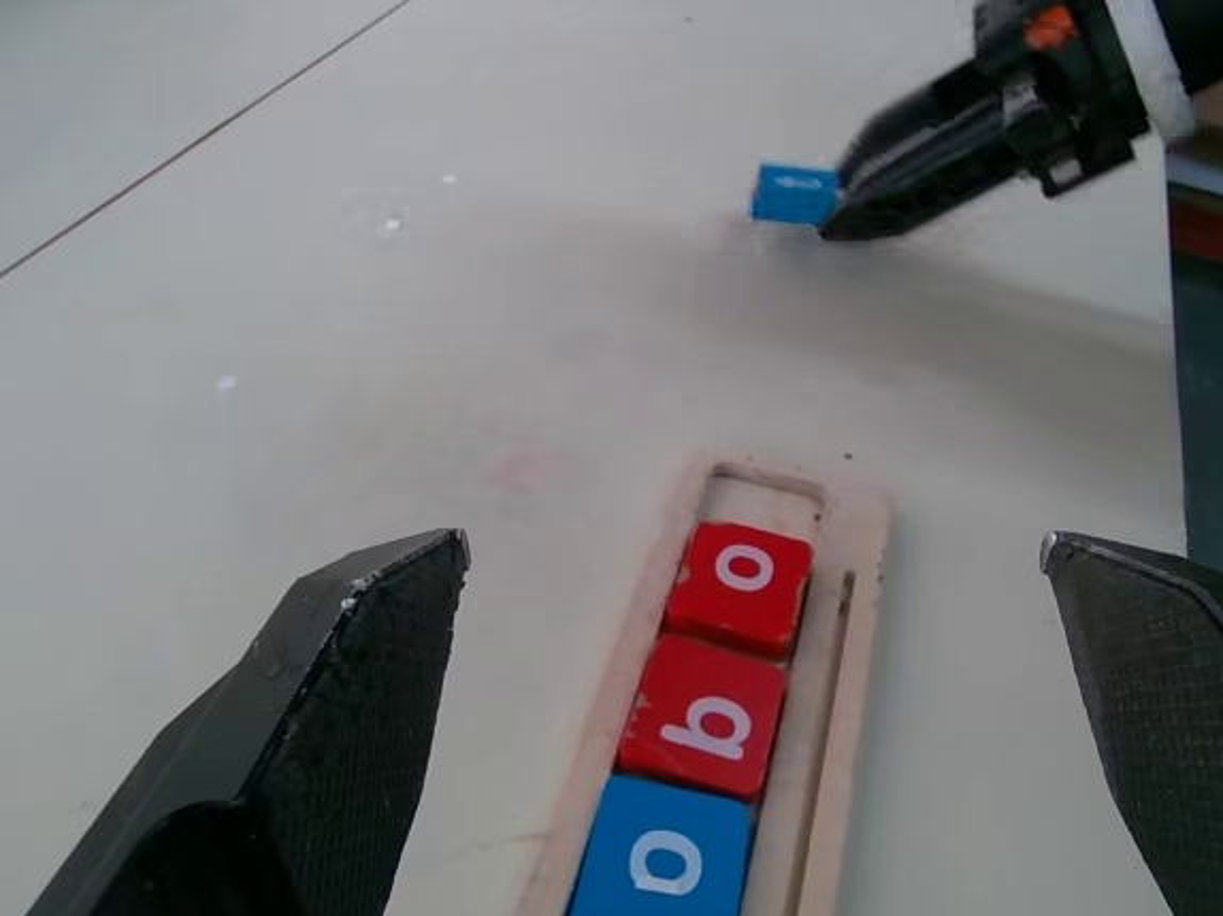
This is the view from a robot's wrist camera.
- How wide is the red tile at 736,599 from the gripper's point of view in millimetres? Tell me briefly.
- Around 30 millimetres, I'd say.
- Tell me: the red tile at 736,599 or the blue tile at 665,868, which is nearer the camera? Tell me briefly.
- Closer: the blue tile
